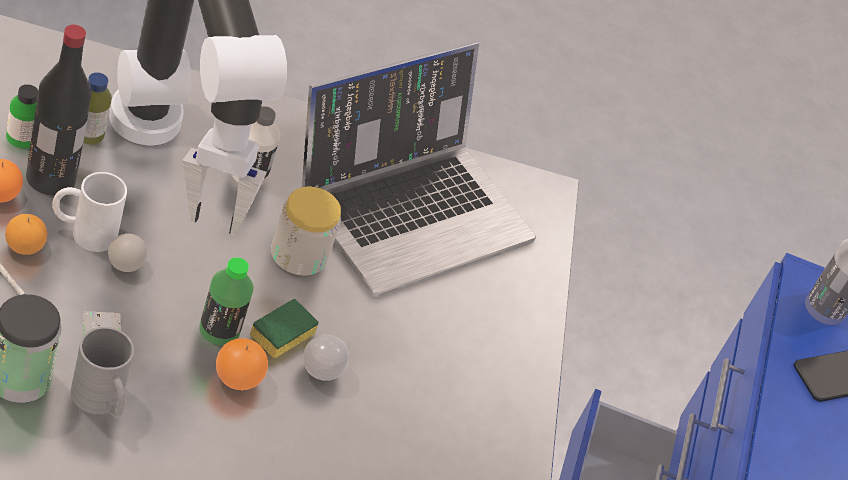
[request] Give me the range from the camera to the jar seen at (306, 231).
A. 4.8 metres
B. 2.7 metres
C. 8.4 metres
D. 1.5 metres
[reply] B
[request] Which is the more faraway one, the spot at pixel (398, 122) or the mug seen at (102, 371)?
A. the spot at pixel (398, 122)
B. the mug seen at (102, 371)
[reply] A
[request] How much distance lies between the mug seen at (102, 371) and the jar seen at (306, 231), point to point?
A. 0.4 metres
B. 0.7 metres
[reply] A
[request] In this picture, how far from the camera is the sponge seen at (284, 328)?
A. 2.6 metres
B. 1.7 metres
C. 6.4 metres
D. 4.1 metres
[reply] A
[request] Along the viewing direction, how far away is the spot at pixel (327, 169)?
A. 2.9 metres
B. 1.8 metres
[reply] A
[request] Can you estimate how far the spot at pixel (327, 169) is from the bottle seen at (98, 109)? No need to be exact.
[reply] 0.4 metres
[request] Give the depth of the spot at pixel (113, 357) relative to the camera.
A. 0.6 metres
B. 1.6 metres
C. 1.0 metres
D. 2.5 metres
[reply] D
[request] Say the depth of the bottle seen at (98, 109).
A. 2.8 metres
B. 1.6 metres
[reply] A
